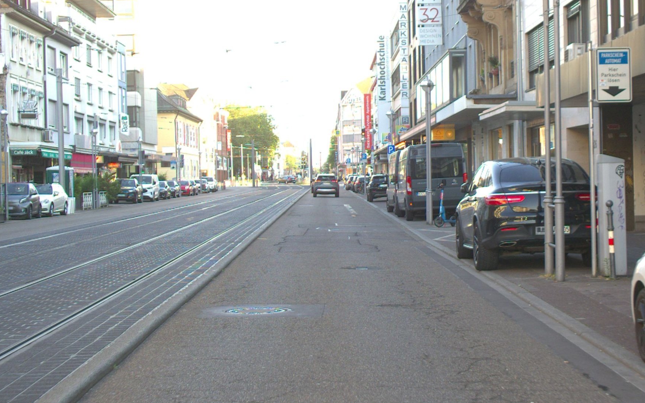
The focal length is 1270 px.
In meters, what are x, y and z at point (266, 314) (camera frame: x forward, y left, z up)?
(14.01, 0.62, -1.24)

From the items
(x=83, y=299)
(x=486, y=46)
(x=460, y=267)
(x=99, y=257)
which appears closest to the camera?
(x=83, y=299)

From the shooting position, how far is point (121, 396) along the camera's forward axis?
882 centimetres

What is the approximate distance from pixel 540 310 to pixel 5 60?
5571 centimetres

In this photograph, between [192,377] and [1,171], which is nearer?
[192,377]

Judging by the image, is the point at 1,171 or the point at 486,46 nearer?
the point at 486,46

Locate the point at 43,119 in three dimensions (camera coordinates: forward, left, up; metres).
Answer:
(72.05, 15.89, 4.62)

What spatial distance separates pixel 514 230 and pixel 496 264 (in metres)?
0.88

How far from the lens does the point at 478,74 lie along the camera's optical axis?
56.5 meters

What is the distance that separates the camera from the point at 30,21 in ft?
226

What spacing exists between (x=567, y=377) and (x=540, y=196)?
29.8ft

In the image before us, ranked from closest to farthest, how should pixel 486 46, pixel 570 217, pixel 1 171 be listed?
pixel 570 217
pixel 486 46
pixel 1 171

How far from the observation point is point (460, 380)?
31.4 feet

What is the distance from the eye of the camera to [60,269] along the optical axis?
20286mm

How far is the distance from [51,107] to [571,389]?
67.6 m

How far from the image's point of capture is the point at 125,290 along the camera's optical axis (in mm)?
16685

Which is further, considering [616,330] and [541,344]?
[616,330]

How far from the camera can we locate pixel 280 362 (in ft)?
34.0

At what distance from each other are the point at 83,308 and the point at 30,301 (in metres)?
1.25

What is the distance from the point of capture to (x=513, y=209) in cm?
1877

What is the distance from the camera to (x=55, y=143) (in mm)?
66952

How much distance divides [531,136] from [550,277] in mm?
24523

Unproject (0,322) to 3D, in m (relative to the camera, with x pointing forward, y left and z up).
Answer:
(12.82, 3.25, -1.22)
